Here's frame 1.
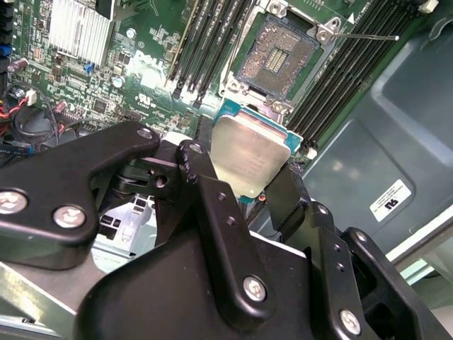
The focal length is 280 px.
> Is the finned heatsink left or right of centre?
left
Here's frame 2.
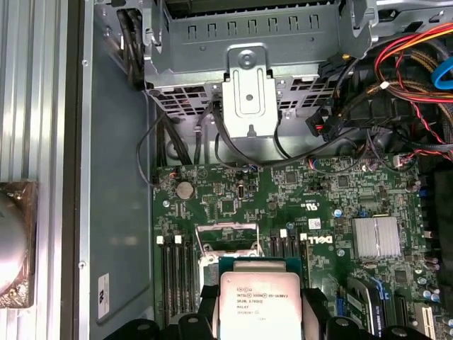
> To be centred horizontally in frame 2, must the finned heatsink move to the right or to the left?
left
